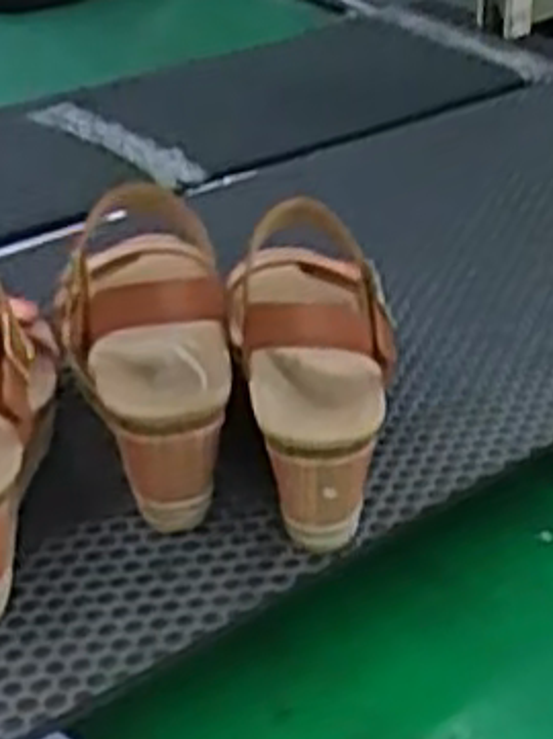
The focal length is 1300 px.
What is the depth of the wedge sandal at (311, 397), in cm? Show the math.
Edges: (261, 217), (354, 536)
Real size ≈ 17.3 cm
Size in the image = sqrt((354 - 261)^2 + (536 - 217)^2) = 332 px
Distance = focal length * real size / size in the image = 1300 * 17.3 / 332 = 67.7 cm
